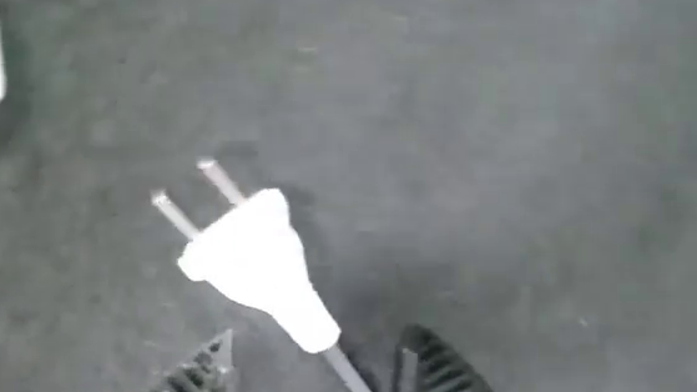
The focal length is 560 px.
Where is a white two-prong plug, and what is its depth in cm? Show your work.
Location: (249, 252)
Endpoints: (202, 280), (299, 240)
Span in the image = sqrt((299 - 202)^2 + (280 - 240)^2) = 105 px
Actual span ≈ 2.4 cm
Depth = focal length * actual span / span in the image = 560 * 2.4 / 105 = 12.8 cm
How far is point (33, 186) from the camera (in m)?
0.128
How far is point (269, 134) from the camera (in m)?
0.120
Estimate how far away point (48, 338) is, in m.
0.149
